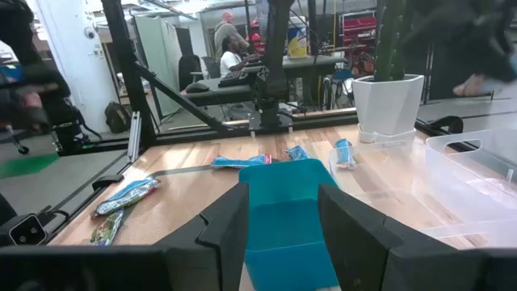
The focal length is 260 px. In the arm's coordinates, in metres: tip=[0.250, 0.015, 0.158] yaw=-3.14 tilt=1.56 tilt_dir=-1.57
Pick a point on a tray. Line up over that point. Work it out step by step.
Tray: pixel (283, 213)
Going straight down, the gripper lands: below the picture
Error right in the picture ≈ 0.012 m
Error up in the picture ≈ 0.242 m
Picture right, in the arm's axes = (cos(yaw), sin(yaw)) = (cos(-3.14), sin(-3.14)) = (-1.000, -0.002)
Picture up, in the arm's axes = (-sin(yaw), cos(yaw)) = (0.002, -1.000)
Move = error right × picture right + error up × picture up = 0.012 × (-1.000, -0.002) + 0.242 × (0.002, -1.000) = (-0.012, -0.242) m
Goal = tip + move = (0.250, 0.015) + (-0.012, -0.242) = (0.238, -0.227) m
Length of the move = √((-0.012)² + (-0.242)²) = 0.242 m
Already lined up (within 0.02 m)? 0.242 ≥ 0.02, so no
